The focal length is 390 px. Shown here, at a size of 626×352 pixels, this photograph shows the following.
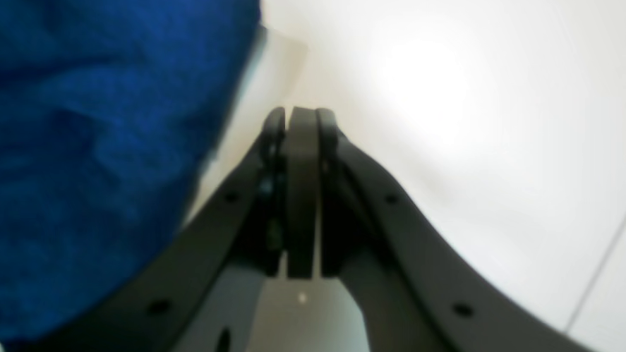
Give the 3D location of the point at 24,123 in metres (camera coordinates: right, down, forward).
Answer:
(-0.144, -0.026, 0.190)

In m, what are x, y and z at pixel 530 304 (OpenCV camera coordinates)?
(0.097, 0.057, 0.174)

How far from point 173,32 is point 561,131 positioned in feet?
0.570

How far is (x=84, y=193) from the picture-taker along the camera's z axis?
0.617 ft

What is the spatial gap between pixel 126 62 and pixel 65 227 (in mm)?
87

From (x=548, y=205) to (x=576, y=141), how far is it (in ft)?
0.096

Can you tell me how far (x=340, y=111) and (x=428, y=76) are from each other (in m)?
0.041

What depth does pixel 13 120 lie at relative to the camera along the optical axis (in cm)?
19.0

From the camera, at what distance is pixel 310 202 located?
9.4 cm

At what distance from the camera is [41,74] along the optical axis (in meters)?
0.184

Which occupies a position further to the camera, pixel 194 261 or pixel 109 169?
pixel 109 169

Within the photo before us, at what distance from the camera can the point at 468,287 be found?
0.203 ft

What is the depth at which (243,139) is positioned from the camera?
0.604 ft

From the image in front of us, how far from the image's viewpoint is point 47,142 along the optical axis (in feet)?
0.623

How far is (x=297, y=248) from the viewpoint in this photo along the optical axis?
0.319ft

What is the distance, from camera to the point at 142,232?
186 millimetres

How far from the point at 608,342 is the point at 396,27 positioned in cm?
16.7

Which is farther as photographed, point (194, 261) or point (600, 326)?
point (600, 326)

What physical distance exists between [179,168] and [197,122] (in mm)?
24

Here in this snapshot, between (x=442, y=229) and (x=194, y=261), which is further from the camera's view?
(x=442, y=229)

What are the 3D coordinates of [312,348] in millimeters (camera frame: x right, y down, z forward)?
(0, 85, 192)
